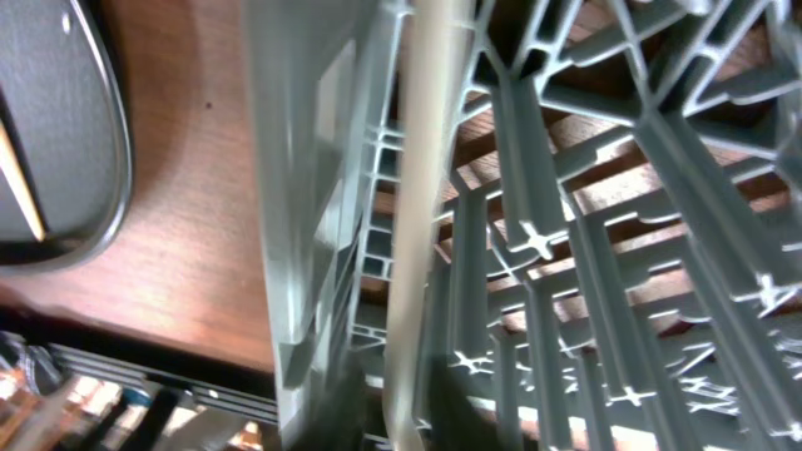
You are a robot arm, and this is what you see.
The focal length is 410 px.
Operator: Whether the stick near [29, 212] is to the gripper's right. (yes/no)
Robot: No
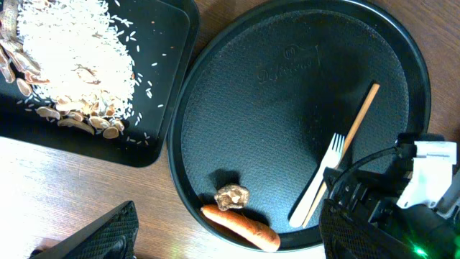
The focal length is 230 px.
Operator: Whether the carrot is to the gripper's right. (yes/no)
Robot: Yes
